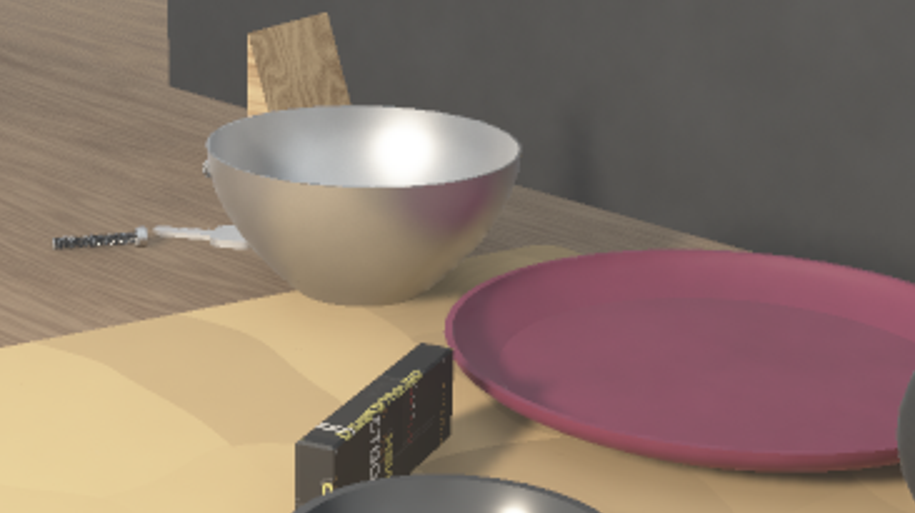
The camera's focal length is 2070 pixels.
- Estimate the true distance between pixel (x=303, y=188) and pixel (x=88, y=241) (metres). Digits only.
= 0.130
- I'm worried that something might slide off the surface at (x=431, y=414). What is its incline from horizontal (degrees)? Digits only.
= 90
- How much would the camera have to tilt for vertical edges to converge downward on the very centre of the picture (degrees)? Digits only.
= 72
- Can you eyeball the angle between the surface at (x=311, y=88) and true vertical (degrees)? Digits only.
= 19
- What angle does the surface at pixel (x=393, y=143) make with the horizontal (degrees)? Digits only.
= 72
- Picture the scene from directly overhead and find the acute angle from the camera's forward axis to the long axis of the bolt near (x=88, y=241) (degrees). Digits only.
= 69
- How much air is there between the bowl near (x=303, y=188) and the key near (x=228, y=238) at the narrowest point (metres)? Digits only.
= 0.027
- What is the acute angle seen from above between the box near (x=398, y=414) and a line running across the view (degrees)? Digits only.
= 68
